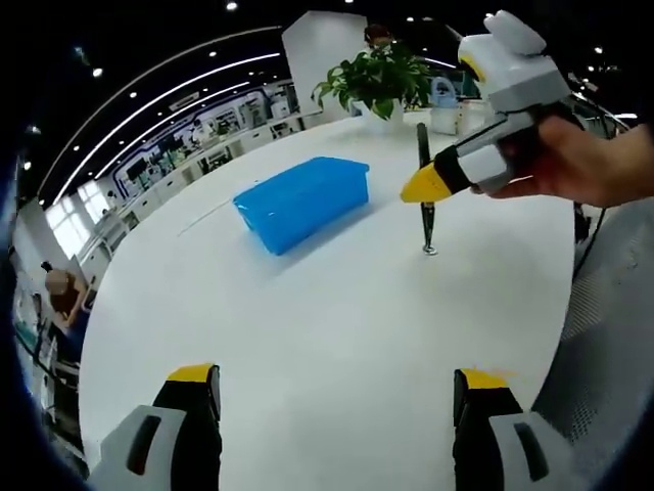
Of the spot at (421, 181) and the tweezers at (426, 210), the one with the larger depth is the tweezers at (426, 210).
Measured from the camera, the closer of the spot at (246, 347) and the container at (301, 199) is the spot at (246, 347).
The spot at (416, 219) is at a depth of 0.25 m.
